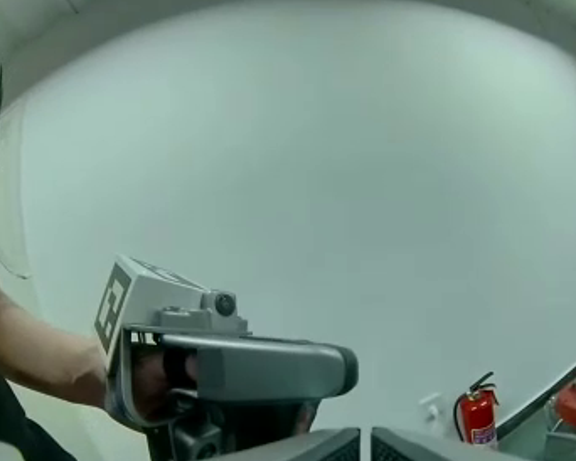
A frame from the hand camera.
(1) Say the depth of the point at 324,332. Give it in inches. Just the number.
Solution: 29.5
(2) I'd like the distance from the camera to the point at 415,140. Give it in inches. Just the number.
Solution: 34.7
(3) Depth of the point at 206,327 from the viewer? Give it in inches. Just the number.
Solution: 6.6
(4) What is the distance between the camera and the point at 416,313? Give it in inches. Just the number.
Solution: 29.9
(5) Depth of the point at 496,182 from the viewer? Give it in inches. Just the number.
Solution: 34.0
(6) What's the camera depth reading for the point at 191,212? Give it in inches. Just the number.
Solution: 32.2
